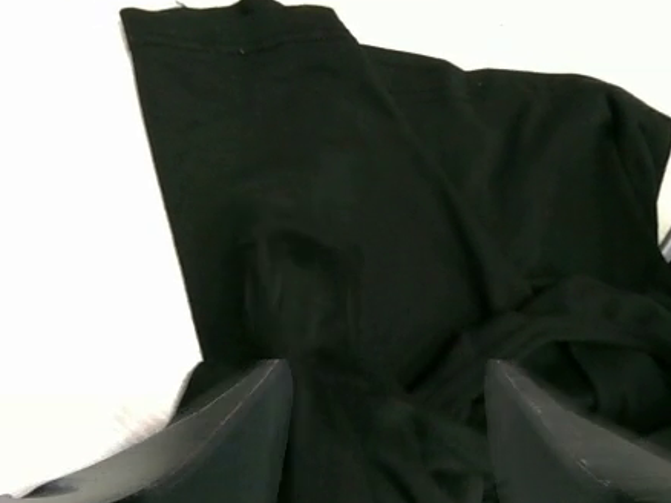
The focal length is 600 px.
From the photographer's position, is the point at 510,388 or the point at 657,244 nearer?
the point at 510,388

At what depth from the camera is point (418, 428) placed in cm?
26.6

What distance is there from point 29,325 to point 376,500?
172 mm

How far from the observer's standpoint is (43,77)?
0.31m

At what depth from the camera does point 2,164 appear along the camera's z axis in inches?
11.56

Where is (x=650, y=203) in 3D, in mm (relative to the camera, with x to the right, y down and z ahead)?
(208, -32, 383)

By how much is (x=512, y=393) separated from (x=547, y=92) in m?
0.32

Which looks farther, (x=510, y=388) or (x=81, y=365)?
(x=81, y=365)

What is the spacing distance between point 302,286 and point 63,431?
12.7 cm

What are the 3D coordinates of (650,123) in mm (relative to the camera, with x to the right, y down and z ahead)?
(218, -89, 404)

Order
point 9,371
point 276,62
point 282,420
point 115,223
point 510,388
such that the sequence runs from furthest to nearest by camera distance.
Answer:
1. point 276,62
2. point 115,223
3. point 9,371
4. point 282,420
5. point 510,388

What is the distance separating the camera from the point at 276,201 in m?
0.32

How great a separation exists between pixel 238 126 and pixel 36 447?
180 mm

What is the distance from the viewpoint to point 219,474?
0.298 feet

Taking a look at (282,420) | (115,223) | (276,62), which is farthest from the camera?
(276,62)

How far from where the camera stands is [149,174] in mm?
311

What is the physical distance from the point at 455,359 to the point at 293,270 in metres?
0.10

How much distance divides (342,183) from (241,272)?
2.95 inches

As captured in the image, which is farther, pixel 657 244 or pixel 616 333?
pixel 657 244

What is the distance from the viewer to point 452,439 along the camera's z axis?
0.27 metres

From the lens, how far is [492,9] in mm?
402

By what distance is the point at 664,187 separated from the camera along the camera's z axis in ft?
1.35

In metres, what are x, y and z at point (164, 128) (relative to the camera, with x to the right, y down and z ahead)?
(-0.085, -0.061, 0.315)
